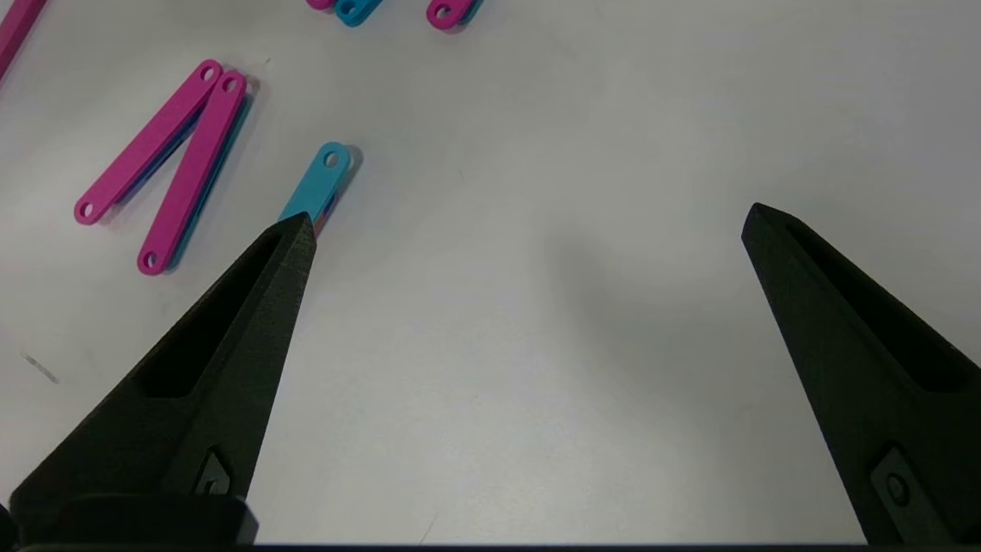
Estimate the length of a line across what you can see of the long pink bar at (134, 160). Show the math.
Real span: about 12.9 cm
Edges: (80, 222), (220, 65)
Span in the image = sqrt((220 - 80)^2 + (222 - 65)^2) = 210 px
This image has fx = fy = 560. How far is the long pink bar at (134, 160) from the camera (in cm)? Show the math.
Depth = focal length * real span / span in the image = 560 * 12.9 / 210 = 34.4 cm
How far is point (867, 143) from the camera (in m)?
0.246
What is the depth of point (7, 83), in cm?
40.0
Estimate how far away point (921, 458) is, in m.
0.070
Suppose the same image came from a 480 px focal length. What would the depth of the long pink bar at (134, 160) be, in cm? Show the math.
Depth = focal length * real span / span in the image = 480 * 12.9 / 210 = 29.5 cm
